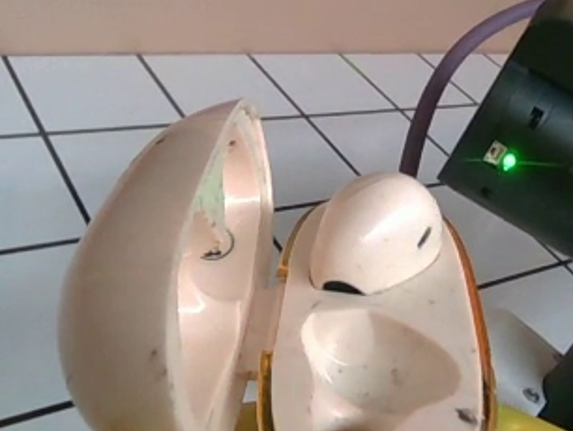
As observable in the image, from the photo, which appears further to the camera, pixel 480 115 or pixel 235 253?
pixel 480 115

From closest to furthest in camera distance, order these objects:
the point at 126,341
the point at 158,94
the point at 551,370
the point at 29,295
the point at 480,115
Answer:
1. the point at 126,341
2. the point at 480,115
3. the point at 551,370
4. the point at 29,295
5. the point at 158,94

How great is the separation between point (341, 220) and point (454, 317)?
17mm

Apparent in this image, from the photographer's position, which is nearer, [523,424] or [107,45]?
[523,424]

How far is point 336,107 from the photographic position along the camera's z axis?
0.608 metres

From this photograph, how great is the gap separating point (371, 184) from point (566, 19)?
0.137 metres

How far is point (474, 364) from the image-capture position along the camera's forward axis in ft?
0.236

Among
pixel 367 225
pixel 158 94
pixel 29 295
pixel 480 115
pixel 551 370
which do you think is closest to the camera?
pixel 367 225

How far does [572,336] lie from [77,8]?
1.338 ft

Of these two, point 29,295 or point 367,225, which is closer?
point 367,225

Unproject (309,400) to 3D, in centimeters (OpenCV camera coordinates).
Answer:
(0.2, 1.7, 6.9)

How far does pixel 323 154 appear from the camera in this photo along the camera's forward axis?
21.42 inches

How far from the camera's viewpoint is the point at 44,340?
35.4 cm

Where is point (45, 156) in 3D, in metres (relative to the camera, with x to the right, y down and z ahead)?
(-0.145, -0.036, 0.460)

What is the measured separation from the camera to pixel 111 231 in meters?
0.068

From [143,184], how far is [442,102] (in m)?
0.626

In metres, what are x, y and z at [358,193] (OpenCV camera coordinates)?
(0.008, -0.003, 0.086)

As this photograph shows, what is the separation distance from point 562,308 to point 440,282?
426 millimetres

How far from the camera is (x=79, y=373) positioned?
0.065 metres

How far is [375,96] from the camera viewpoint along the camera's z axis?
64.4cm

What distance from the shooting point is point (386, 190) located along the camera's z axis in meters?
0.086

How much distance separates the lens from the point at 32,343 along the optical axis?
0.350 meters

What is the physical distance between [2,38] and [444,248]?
1.663 feet
